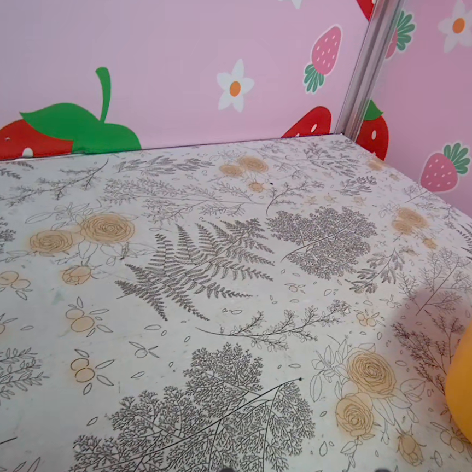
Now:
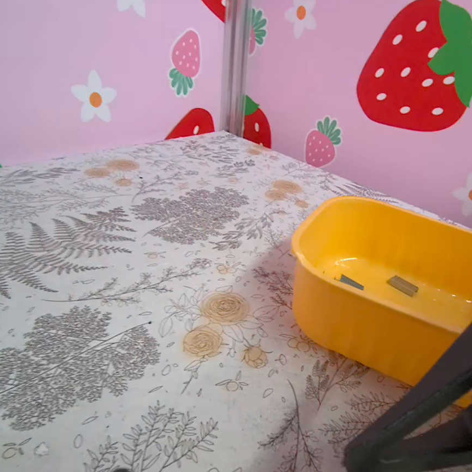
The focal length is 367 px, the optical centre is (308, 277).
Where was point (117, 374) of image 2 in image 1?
[277, 445]
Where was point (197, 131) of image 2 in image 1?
[314, 130]
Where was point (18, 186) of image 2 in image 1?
[161, 176]
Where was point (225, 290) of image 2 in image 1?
[368, 348]
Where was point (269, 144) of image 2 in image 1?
[383, 156]
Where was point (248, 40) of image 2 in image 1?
[388, 43]
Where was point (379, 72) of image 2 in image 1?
out of view
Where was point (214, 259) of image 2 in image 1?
[353, 304]
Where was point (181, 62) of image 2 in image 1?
[318, 58]
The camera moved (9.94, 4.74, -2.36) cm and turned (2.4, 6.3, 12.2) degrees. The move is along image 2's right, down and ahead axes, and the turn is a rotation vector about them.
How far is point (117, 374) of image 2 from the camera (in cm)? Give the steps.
Same point in image 1: (277, 445)
Lens distortion: small, but non-square pixels can throw off triangulation
Estimated depth ~ 23.1 cm
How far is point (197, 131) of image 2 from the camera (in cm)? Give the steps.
Same point in image 1: (314, 130)
Lens distortion: small, but non-square pixels can throw off triangulation
Estimated depth ~ 69.8 cm
